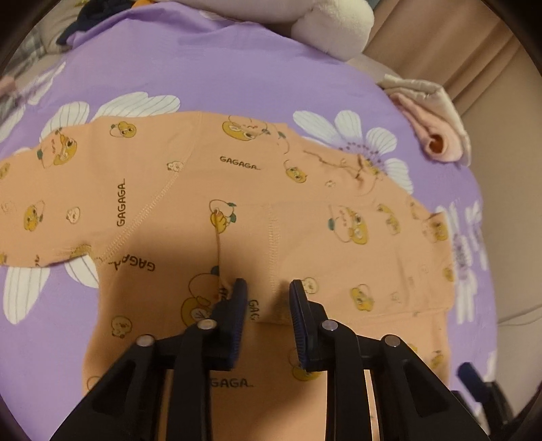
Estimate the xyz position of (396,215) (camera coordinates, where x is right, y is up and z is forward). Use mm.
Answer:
(155, 21, 223)

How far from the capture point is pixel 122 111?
148 mm

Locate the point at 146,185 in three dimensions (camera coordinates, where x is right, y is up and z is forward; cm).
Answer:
(-8.5, 3.2, 12.2)

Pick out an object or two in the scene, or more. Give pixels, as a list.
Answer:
- unfolded sleeve (50,197)

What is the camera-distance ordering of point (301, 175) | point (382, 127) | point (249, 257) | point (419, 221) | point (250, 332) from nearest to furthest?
point (250, 332) < point (249, 257) < point (301, 175) < point (419, 221) < point (382, 127)

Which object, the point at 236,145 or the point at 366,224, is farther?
the point at 366,224

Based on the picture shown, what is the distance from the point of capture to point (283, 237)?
5.79 inches

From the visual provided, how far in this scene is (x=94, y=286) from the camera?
89mm

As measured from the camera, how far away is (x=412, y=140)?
0.33m

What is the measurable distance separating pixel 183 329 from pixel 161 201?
8.1 centimetres

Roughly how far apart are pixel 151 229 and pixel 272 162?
11.8 centimetres

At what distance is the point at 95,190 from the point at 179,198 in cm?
6.5

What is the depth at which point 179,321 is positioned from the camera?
9.7 cm

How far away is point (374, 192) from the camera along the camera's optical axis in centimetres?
22.4

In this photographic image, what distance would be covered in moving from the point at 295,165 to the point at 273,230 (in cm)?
7.9

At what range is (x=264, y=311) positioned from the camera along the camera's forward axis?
0.389 ft

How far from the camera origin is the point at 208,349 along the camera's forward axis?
0.220 ft

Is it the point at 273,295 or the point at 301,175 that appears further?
the point at 301,175
